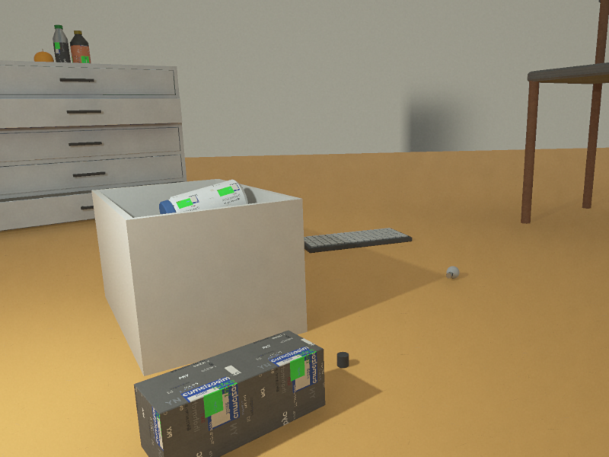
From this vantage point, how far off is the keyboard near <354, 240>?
131.8 cm

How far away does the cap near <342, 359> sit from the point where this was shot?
66.6 cm

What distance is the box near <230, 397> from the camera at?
49.5 cm

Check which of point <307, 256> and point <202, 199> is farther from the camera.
point <307, 256>

